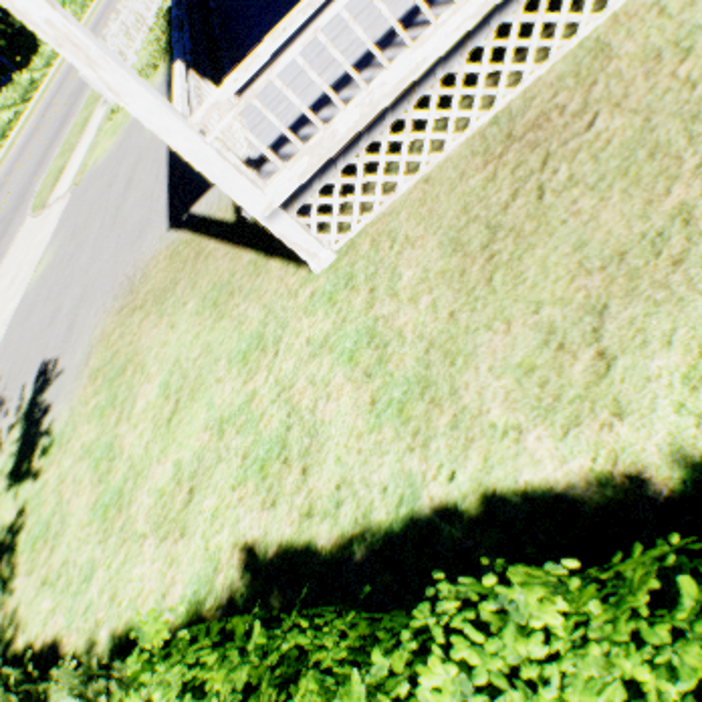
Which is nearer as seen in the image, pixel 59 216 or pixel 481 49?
pixel 481 49

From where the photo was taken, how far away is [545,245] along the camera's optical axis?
16.2 ft

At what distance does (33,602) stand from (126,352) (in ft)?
11.0

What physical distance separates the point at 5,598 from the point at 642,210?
7.94 metres

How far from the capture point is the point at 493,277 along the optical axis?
5.11 m

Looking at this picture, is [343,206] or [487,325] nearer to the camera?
[487,325]

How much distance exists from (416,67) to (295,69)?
258 centimetres

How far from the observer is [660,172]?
181 inches

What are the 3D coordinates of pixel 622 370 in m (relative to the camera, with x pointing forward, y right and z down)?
(4.05, 1.62, 0.10)

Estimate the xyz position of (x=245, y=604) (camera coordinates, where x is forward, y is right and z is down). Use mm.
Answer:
(5080, -842, 1951)

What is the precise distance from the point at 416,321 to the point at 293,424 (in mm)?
1436

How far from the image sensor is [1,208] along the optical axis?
2338 centimetres

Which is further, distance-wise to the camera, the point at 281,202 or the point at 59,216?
the point at 59,216

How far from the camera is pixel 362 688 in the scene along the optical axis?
81.5 inches

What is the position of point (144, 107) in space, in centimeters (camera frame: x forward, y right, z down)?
(527, -177, -208)

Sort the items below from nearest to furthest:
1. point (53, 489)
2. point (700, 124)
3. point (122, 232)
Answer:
point (700, 124) < point (53, 489) < point (122, 232)

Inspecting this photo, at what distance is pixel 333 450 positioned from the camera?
5.29m

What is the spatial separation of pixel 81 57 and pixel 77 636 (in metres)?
5.35

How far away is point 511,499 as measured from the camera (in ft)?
13.4

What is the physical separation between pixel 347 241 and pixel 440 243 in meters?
1.30

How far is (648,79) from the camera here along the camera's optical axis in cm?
510

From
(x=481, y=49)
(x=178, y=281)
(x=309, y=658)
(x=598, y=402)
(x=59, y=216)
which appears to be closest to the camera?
(x=309, y=658)

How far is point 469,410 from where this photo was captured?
4628 mm
